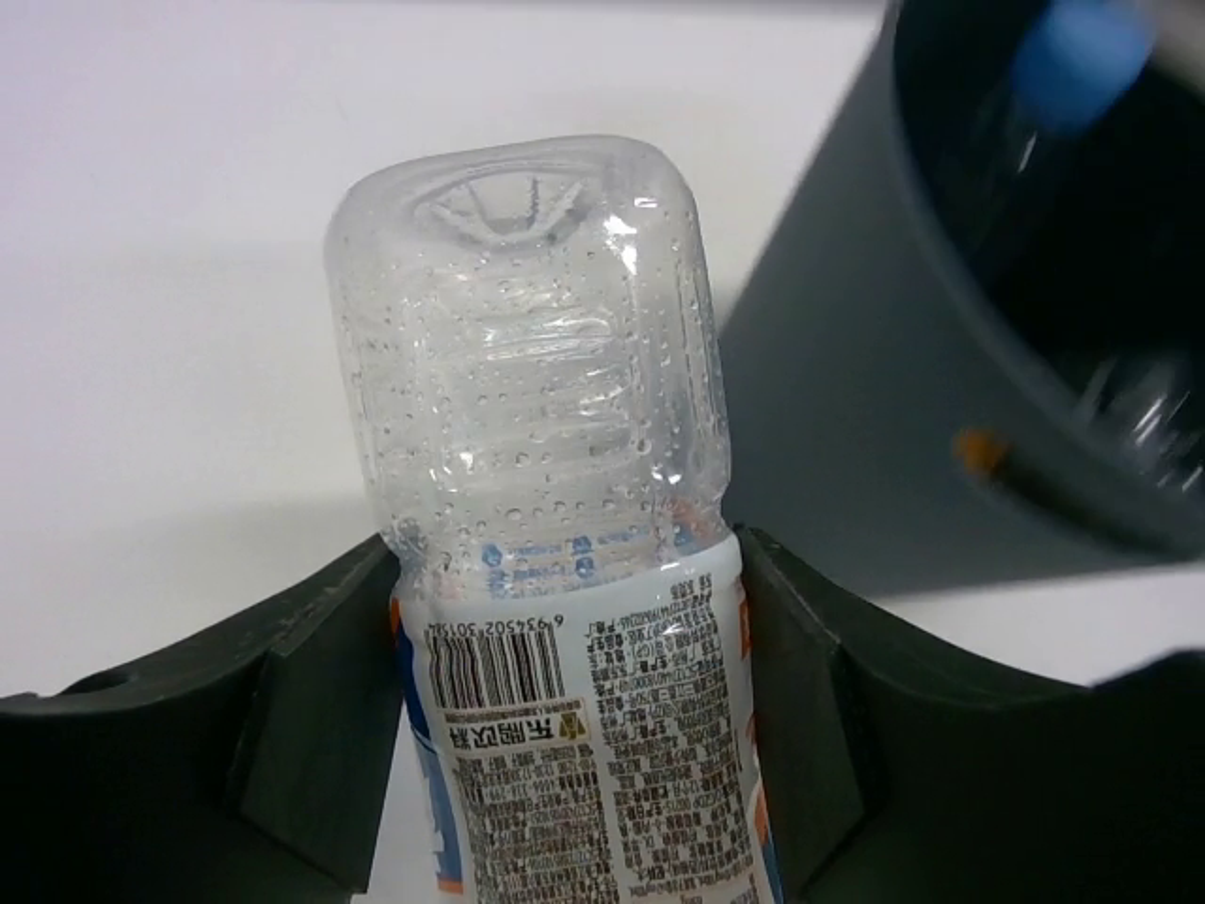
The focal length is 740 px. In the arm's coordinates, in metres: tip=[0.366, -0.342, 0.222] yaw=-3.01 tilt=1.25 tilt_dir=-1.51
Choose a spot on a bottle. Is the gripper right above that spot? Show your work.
Bottle: pixel (1002, 168)
Where the gripper would land: (576, 544)
Error right in the picture ≈ 0.179 m
Error up in the picture ≈ 0.171 m
Picture right, in the arm's axes = (cos(yaw), sin(yaw)) = (cos(-3.01), sin(-3.01)) = (-0.991, -0.131)
Picture up, in the arm's axes = (-sin(yaw), cos(yaw)) = (0.131, -0.991)
Move = error right × picture right + error up × picture up = 0.179 × (-0.991, -0.131) + 0.171 × (0.131, -0.991) = (-0.155, -0.193) m
Goal = tip + move = (0.366, -0.342) + (-0.155, -0.193) = (0.211, -0.535) m
Length of the move = √((-0.155)² + (-0.193)²) = 0.248 m
Lined up (within 0.02 m)? 0.248 ≥ 0.02, so no
